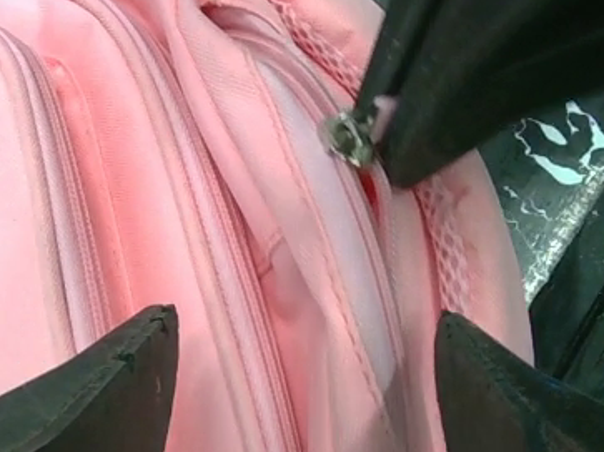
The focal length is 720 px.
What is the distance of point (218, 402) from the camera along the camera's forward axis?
0.156 meters

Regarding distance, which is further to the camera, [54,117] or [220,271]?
[54,117]

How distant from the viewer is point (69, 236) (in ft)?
0.567

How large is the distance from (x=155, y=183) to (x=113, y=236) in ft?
0.058

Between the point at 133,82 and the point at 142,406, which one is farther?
the point at 133,82

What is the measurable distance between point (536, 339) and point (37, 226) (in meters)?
0.244

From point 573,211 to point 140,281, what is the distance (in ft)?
0.798

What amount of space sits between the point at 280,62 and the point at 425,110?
4.8 cm

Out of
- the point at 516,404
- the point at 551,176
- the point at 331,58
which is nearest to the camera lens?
the point at 516,404

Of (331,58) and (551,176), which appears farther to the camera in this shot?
(551,176)

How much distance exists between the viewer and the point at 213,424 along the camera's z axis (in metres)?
0.156

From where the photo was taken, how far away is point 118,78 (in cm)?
18.7

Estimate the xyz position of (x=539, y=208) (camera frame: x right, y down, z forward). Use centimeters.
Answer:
(11.5, -0.8, 34.5)

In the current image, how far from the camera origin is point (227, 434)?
0.508 ft

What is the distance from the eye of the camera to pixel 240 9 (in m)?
0.178

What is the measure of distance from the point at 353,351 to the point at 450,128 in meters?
0.047

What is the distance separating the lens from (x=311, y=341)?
0.153 meters

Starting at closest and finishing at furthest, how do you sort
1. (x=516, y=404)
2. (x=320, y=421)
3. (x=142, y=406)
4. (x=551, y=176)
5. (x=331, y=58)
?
(x=516, y=404)
(x=142, y=406)
(x=320, y=421)
(x=331, y=58)
(x=551, y=176)

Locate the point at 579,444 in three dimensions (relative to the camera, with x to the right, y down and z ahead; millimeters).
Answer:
(30, 24, 77)

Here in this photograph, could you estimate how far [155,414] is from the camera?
0.128 m

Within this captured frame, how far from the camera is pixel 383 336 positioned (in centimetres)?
14.3

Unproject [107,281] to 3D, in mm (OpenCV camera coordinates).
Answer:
(-46, 13, 172)

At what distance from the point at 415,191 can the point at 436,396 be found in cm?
4.6
